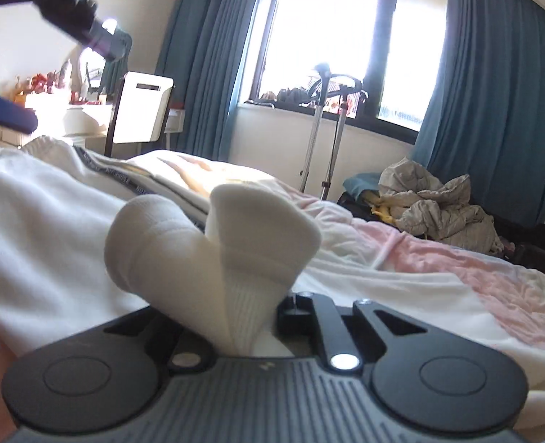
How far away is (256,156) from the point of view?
174.1 centimetres

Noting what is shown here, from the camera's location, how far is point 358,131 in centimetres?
156.5

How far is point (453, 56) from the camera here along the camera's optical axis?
1.117 metres

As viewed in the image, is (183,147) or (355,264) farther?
(183,147)

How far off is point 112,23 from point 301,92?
1.409 m

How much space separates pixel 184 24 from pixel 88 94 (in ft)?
3.041

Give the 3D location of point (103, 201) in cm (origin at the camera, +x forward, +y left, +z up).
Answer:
(22.2, 16.2, 1.9)

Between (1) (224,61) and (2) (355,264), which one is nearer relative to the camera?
(2) (355,264)

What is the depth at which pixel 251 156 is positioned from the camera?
69.05 inches

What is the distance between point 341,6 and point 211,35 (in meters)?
0.962

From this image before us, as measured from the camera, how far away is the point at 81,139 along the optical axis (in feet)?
3.083

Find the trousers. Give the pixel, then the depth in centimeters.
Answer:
(38, 239), 13.7 centimeters

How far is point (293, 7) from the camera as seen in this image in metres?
1.528

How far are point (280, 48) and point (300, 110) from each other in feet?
1.734

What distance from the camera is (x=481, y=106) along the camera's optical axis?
1168 millimetres

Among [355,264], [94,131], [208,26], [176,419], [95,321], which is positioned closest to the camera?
[176,419]

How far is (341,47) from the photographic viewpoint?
154.6 centimetres

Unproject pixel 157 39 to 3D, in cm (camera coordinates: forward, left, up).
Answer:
(151.5, 83.7, 134.6)
